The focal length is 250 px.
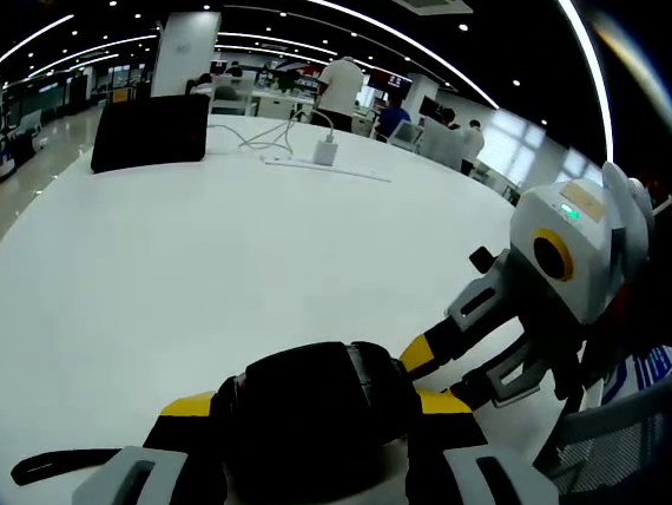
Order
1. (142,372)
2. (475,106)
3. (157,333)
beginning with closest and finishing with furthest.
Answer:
1. (142,372)
2. (157,333)
3. (475,106)

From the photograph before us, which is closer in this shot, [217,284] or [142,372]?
[142,372]

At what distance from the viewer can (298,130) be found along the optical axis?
0.758 metres

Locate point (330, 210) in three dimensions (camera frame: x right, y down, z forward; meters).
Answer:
(-0.007, -0.058, 0.343)

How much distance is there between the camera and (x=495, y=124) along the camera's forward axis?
4.293m

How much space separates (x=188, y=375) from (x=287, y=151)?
1.631ft

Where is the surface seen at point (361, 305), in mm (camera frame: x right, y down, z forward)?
(23, 46, 218)

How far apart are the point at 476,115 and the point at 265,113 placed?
4.894 meters

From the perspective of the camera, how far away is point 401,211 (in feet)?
1.403

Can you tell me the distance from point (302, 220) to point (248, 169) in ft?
0.542

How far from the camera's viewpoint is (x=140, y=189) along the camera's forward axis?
0.257m

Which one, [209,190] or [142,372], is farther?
[209,190]

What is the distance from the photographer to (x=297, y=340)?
171mm

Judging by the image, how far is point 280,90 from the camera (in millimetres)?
2972

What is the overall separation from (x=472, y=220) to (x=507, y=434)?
0.526m

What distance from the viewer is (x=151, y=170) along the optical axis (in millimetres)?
303

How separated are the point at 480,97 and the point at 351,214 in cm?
629.2

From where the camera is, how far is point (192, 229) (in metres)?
0.229

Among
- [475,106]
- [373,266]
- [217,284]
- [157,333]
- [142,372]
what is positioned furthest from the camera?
[475,106]

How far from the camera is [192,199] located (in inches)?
10.65

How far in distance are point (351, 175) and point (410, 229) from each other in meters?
0.196

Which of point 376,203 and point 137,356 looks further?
point 376,203

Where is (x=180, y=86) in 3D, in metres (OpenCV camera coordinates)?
(-2.801, -3.162, 3.224)
